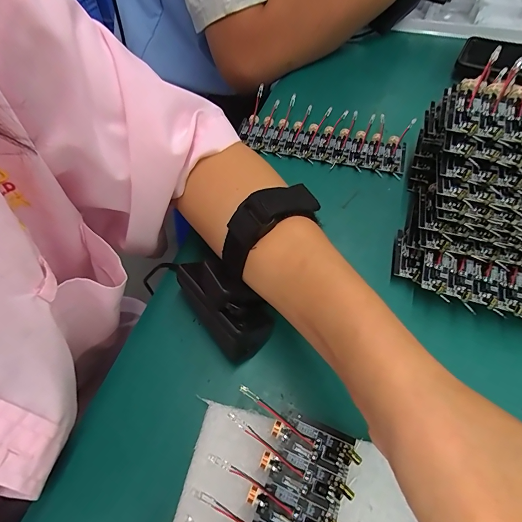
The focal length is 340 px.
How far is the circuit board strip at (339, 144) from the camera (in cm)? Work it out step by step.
Opposite edges: (243, 120), (406, 155)
Physical size ≈ 16.4 cm
Size in pixels = √((406 - 243)² + (155 - 120)²) = 167 px
Distance from the camera = focal length · physical size / size in pixels = 340 · 16.4 / 167 = 33.4 cm
